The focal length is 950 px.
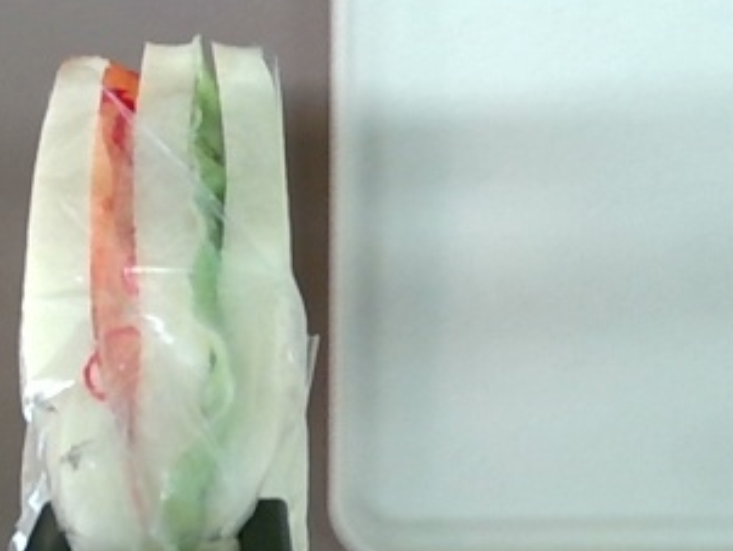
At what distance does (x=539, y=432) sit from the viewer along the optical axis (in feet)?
1.278

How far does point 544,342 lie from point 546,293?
2.0 cm

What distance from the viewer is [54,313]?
0.160 m

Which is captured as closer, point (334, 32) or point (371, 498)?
point (334, 32)

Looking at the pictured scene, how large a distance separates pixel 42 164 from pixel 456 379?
0.230m

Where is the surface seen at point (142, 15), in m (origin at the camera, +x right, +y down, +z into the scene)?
(-0.080, -0.093, 0.325)

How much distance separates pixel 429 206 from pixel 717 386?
0.439ft

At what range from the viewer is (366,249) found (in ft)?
1.172

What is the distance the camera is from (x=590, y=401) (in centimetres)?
38.7

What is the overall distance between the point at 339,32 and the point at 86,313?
0.633ft

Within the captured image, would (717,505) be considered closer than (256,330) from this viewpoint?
No

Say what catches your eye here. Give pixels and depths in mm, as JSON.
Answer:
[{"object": "sandwich", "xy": [159, 310], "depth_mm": 158}, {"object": "cream tray", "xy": [607, 164], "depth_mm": 358}]

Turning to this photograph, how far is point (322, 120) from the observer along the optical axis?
1.127 feet

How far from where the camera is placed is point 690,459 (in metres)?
0.400

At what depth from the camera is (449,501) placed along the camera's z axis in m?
0.396

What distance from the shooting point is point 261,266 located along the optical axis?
17.2cm

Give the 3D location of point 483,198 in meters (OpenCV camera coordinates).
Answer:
(0.042, -0.029, 0.357)

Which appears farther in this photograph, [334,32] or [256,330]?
[334,32]
